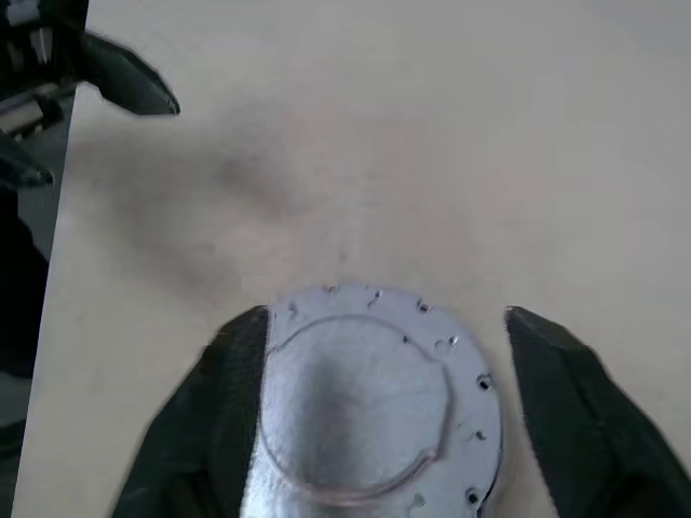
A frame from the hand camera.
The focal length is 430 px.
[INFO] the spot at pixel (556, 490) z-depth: 76mm.
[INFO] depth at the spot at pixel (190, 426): 66mm.
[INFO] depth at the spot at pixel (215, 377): 74mm.
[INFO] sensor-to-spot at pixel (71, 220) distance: 223mm.
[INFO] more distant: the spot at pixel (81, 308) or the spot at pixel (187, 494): The spot at pixel (81, 308).
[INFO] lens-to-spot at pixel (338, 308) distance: 140mm.
